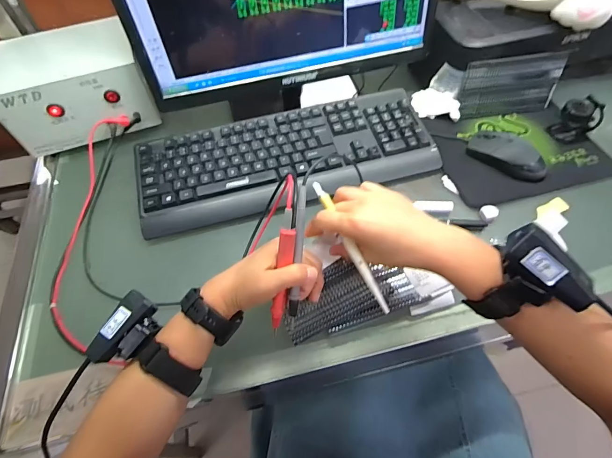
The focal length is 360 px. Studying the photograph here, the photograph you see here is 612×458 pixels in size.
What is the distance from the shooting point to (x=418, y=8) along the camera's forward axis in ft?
1.741

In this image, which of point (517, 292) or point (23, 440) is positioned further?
point (23, 440)

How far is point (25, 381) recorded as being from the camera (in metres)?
0.390

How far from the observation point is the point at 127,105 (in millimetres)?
562

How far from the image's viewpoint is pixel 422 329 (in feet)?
1.371

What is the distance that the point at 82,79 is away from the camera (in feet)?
1.659

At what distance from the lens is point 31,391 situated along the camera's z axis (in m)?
0.384

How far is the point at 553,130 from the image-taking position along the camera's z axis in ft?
1.907

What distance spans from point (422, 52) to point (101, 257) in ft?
1.932

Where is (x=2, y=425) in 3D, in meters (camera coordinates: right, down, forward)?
(-0.310, 0.201, 0.364)

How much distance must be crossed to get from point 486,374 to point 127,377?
1.772ft

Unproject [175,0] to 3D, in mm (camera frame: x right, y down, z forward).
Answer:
(-322, -567, 881)

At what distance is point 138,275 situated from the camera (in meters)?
0.534

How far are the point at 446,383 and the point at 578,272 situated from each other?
0.368 metres

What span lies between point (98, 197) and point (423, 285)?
1.560 feet

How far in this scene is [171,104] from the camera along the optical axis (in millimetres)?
541

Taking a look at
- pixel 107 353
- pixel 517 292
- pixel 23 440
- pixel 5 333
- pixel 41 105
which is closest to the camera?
pixel 517 292

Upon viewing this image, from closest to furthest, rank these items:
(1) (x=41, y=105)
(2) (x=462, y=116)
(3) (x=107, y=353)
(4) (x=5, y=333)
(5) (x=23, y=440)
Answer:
(3) (x=107, y=353) < (5) (x=23, y=440) < (4) (x=5, y=333) < (1) (x=41, y=105) < (2) (x=462, y=116)

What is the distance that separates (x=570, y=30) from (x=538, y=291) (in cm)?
48.9

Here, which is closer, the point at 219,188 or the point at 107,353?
the point at 107,353

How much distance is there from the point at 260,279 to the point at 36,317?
0.306 meters

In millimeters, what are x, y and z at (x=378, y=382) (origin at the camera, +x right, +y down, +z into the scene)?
(120, 254, 589)

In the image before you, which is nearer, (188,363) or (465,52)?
(188,363)
